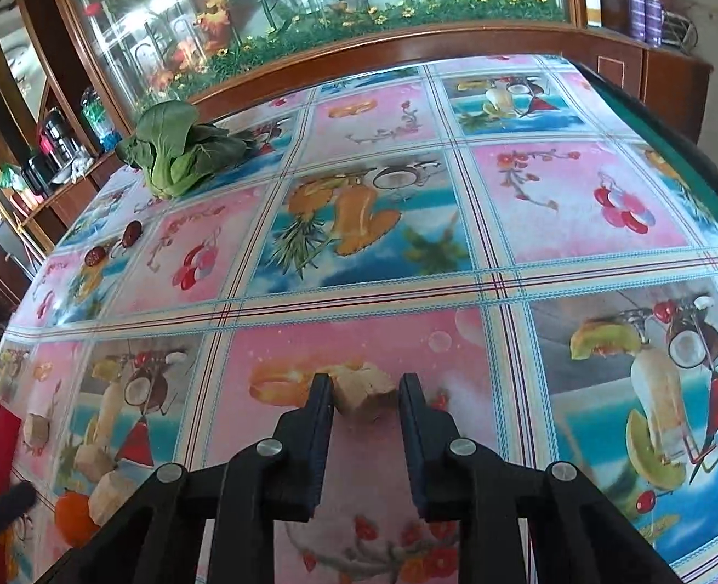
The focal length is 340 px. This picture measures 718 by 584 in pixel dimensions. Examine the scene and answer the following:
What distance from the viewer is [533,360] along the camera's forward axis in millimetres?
122

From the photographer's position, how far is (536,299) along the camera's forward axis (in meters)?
0.139

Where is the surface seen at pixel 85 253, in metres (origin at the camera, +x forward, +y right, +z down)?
(0.330, -0.356, -0.051)

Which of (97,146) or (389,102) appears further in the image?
(97,146)

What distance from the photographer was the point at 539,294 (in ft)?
0.458

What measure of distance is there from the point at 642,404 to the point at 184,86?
1443 millimetres

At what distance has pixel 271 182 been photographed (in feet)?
0.889

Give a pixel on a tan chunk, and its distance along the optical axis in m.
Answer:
(361,390), 0.127 m

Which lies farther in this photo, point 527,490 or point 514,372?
point 514,372

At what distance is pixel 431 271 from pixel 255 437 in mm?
113

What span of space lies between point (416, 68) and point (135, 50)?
1283 mm

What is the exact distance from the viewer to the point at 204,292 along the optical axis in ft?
0.660

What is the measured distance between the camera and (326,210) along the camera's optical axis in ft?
0.725

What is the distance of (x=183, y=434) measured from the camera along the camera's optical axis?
13.9 cm

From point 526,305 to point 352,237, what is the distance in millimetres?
106

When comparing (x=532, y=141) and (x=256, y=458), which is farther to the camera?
(x=532, y=141)

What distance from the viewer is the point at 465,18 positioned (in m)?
0.802

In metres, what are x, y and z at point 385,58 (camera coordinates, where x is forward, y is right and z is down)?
(0.891, 0.079, -0.743)

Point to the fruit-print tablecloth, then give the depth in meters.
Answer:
(561, 199), 0.175 meters
